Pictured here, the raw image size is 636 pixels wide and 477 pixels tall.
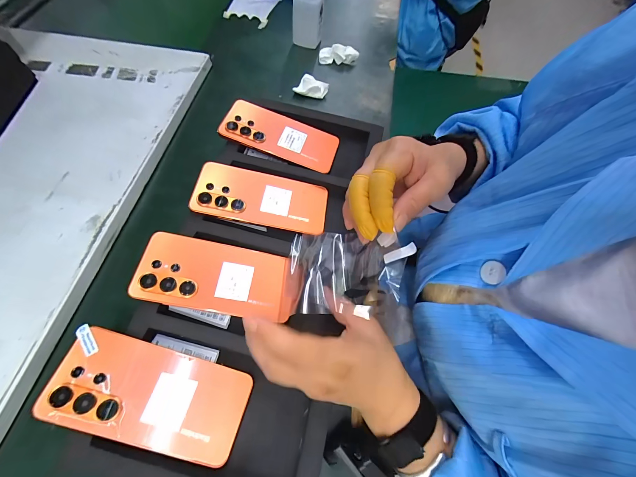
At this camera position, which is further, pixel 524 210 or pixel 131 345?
pixel 131 345

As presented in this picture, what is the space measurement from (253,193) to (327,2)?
0.71 m

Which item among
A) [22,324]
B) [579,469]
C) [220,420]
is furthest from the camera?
[22,324]

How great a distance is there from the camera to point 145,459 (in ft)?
0.76

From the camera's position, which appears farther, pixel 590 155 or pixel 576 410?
pixel 590 155

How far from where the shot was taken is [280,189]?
1.193ft

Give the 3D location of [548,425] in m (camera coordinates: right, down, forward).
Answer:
(0.141, 0.114, 0.164)

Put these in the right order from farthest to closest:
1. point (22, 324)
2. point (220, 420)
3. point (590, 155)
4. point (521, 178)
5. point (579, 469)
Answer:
point (22, 324)
point (220, 420)
point (521, 178)
point (590, 155)
point (579, 469)

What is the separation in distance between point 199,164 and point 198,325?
25.1 cm

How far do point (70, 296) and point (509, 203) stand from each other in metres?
0.45

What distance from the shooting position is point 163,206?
14.36 inches

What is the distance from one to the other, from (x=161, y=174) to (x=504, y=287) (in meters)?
0.43

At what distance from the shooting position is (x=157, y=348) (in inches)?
10.36

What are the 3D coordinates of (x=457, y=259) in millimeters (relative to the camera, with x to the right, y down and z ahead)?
(124, 18, 239)

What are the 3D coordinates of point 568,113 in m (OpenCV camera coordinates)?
(0.200, -0.100, 0.214)

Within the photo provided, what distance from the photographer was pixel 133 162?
0.38 m

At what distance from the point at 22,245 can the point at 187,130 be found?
9.99 inches

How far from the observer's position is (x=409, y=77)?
888 mm

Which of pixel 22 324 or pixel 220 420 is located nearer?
pixel 220 420

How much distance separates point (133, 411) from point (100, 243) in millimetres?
195

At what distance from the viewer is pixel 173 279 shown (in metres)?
0.29

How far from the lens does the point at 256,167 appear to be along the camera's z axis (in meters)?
0.37

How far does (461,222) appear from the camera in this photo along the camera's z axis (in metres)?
0.27
